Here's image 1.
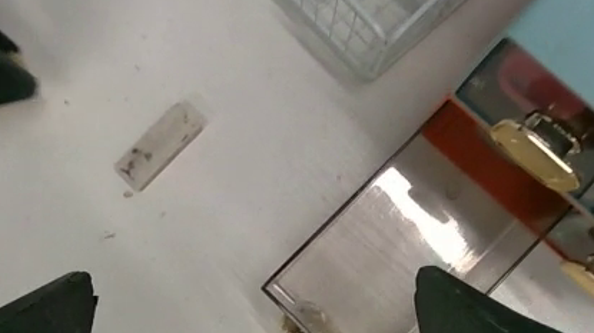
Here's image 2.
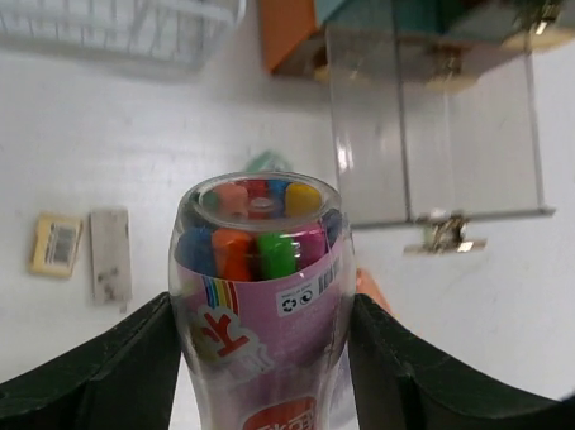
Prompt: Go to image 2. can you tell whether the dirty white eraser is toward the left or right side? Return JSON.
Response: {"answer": "left"}

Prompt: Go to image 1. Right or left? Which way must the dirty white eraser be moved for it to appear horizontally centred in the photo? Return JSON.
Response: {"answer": "right"}

